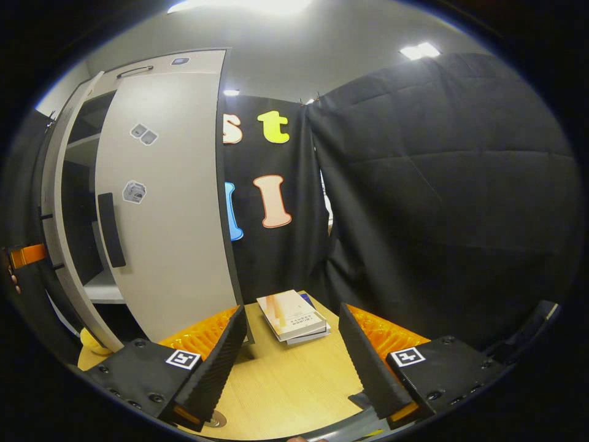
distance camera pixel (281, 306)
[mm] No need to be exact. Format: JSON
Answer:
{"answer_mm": 680}
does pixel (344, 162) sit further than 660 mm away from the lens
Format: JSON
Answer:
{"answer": true}
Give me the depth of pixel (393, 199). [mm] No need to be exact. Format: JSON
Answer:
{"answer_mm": 732}
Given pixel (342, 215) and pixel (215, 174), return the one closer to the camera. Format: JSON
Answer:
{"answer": "pixel (215, 174)"}
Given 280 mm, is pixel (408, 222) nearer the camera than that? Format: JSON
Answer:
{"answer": false}
